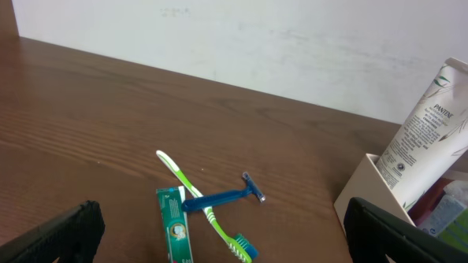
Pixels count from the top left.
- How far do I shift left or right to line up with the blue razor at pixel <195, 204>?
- Best guess: 0.024m to the left.
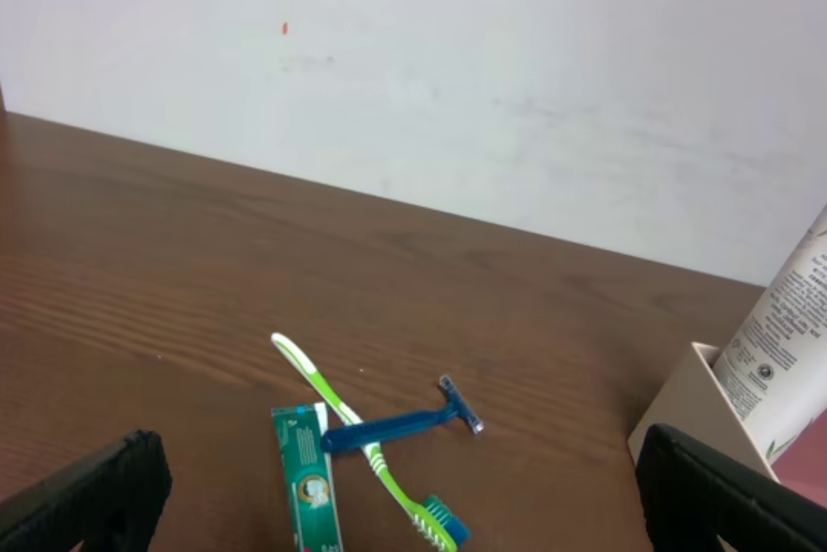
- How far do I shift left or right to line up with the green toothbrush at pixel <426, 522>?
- Best guess: 0.018m to the right.
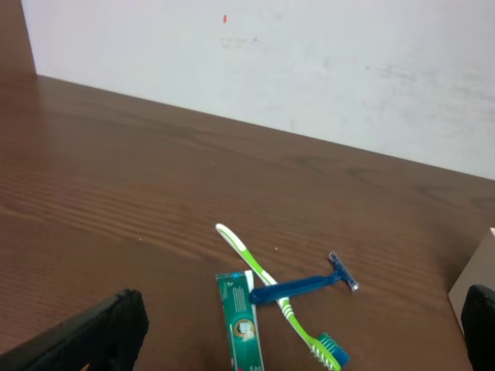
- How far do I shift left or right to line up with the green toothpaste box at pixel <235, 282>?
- Best guess: 0.053m to the left.
